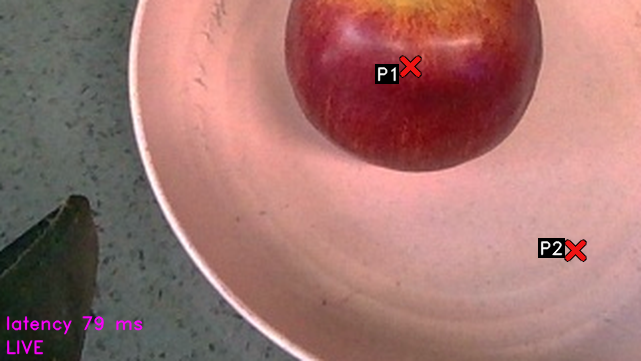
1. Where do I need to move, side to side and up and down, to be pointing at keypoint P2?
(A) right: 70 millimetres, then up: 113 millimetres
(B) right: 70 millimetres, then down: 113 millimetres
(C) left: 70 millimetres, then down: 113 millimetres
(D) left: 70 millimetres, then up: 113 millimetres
(B) right: 70 millimetres, then down: 113 millimetres
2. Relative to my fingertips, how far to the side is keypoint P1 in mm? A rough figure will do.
right: 12 millimetres
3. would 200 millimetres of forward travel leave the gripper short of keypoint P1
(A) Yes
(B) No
(B) No
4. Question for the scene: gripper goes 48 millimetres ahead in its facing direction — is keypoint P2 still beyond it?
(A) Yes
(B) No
(A) Yes
